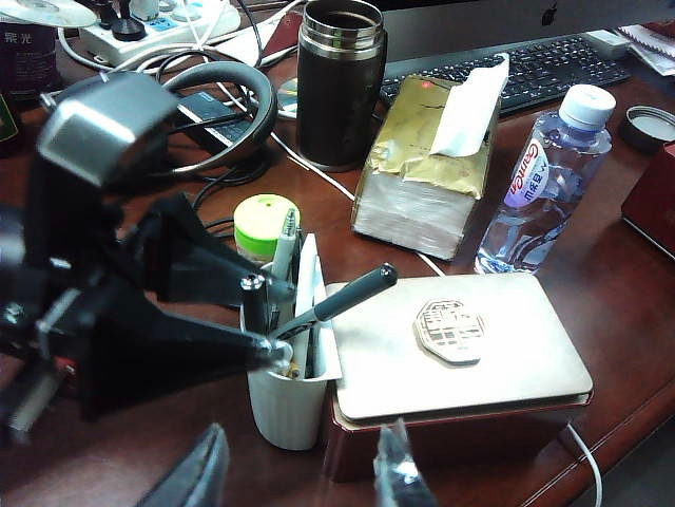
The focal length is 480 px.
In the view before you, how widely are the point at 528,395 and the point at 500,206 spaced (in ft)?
0.604

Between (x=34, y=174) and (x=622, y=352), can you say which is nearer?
(x=34, y=174)

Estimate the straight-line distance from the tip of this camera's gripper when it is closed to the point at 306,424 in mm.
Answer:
209

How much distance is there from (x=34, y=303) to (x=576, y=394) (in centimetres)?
28.0

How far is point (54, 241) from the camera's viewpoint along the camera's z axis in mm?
207

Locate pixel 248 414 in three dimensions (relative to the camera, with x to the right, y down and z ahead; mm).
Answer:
(-67, 115, 340)

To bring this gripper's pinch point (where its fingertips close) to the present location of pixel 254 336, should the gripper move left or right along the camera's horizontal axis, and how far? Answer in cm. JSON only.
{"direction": "left", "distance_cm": 3.3}

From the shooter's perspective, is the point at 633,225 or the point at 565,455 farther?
the point at 633,225

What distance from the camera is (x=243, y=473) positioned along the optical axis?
1.025ft

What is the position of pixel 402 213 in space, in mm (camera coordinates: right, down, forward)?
(53, -34, 432)

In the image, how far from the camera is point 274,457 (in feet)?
1.054

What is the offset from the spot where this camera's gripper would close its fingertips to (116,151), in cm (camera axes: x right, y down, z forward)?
(-7.1, -7.2, 7.3)

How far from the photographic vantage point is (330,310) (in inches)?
10.07

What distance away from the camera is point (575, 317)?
1.411 feet

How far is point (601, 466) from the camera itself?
0.345 meters

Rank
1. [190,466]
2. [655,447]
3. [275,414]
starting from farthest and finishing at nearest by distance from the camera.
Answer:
[655,447]
[275,414]
[190,466]

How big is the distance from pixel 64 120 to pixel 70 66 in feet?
1.882

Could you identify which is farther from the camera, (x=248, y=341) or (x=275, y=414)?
(x=275, y=414)

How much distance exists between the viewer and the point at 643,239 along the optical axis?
0.509 meters

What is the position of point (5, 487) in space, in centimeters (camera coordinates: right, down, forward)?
(-20.7, 14.4, 29.1)

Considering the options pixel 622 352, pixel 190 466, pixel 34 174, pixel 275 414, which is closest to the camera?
pixel 190 466

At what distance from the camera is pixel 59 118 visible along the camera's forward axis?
164 millimetres

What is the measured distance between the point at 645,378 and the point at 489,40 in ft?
1.474

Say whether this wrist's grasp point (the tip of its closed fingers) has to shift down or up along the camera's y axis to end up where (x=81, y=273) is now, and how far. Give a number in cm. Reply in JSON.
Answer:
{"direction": "up", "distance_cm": 2.8}

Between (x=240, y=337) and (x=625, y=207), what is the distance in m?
0.464

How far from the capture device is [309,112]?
0.500m

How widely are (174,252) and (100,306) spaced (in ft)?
0.230
